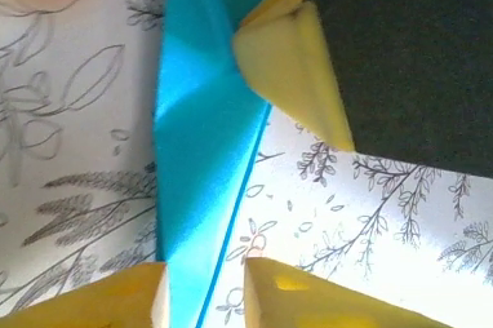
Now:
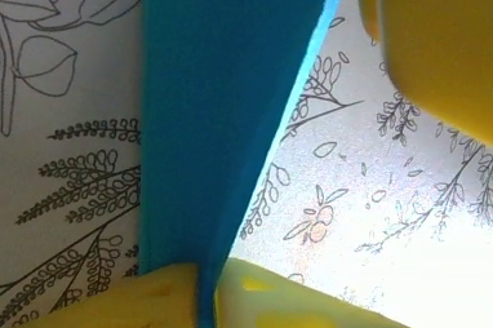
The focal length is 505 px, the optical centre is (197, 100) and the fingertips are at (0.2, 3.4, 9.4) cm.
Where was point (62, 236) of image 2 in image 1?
[53, 255]
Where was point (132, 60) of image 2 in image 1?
[100, 131]
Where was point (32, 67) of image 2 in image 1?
[31, 140]
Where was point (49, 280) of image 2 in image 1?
[45, 286]
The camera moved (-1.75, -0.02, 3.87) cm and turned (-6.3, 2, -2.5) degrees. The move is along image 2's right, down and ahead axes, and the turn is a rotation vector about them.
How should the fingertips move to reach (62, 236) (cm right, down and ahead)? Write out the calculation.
Same point in image 1: (53, 255)
Lens distortion: small
Without the rotation = (53, 255) rotated by (6.3, -2, 2.5) degrees = (32, 191)
Disparity in y = 191 - 236 = -45 px
Pixels from centre = 191 - 100 = 91 px
Depth = (focal length * move down - pixels from centre * move ahead) / disparity = (505 * (-0.02) - 91 * 3.87) / (-45) = (-10.1 - 352.17) / (-45) = -362.27 / (-45) = 8.1 cm
Right of the camera = (x - centre x) * depth / focal length = (62 - 197) * 8.1 / 505 = -2.2 cm
Down from the camera = (y - centre y) * depth / focal length = (236 - 100) * 8.1 / 505 = 2.2 cm
From the fingertips = (right, down, depth) - fingertips = (-2.2, 2.2, 8.1) - (0.2, 3.4, 9.4) = (-2.4, -1.2, -1.3) cm
Is that point where the fingertips would close? maybe
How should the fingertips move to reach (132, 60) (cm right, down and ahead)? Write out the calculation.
Same point in image 1: (100, 131)
Lens distortion: small
Without the rotation = (100, 131) rotated by (6.3, -2, 2.5) degrees = (82, 71)
Disparity in x = 82 - 132 = -50 px
Pixels from centre = 82 - 197 = -115 px
Depth = (focal length * move right - pixels from centre * move ahead) / disparity = (505 * (-1.75) - (-115) * 3.87) / (-50) = (-883.75 - (-445.05)) / (-50) = -438.7 / (-50) = 8.8 cm
Right of the camera = (x - centre x) * depth / focal length = (132 - 197) * 8.8 / 505 = -1.1 cm
Down from the camera = (y - centre y) * depth / focal length = (60 - 100) * 8.8 / 505 = -0.7 cm
From the fingertips = (right, down, depth) - fingertips = (-1.1, -0.7, 8.8) - (0.2, 3.4, 9.4) = (-1.3, -4.1, -0.6) cm
Is that point where the fingertips would close? no
